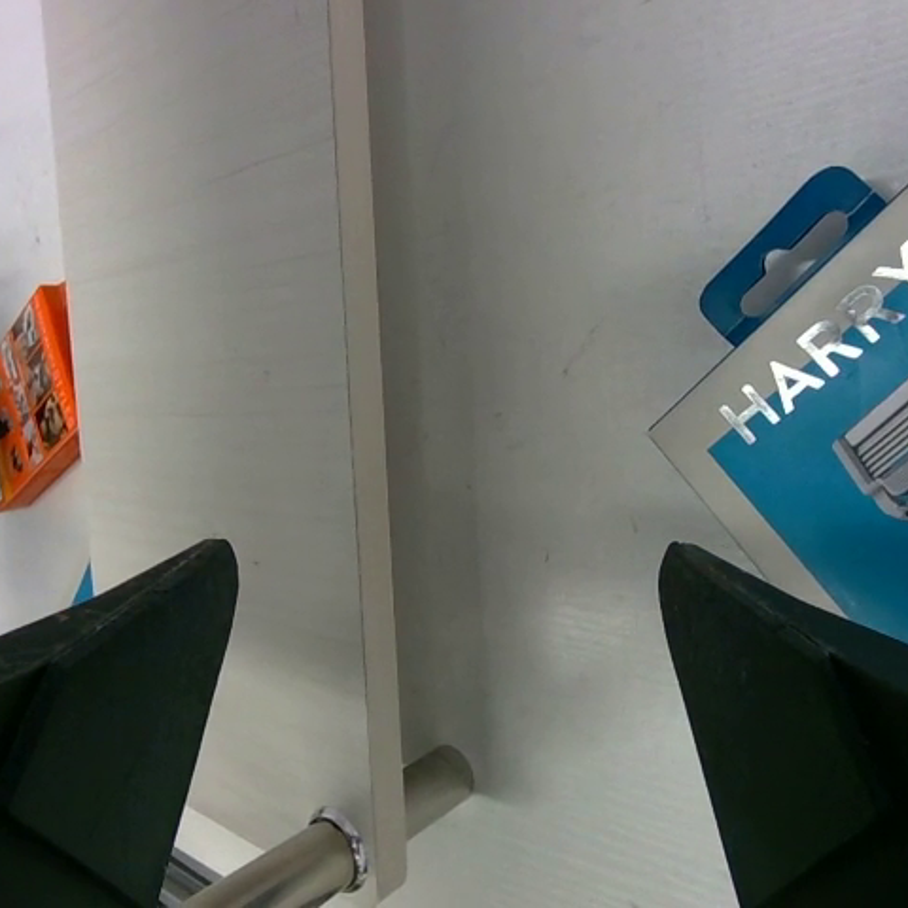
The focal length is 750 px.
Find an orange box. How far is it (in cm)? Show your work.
Position in the image: (25, 383)
Edge pixels: (14, 326), (30, 501)
Size in pixels = √((30 - 14)² + (501 - 326)²) = 176 px
True size ≈ 13.0 cm
Depth = focal length × true size / size in pixels = 750 × 13.0 / 176 = 55.4 cm
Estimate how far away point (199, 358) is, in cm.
29.6
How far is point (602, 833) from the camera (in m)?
0.28
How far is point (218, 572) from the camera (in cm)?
13.9
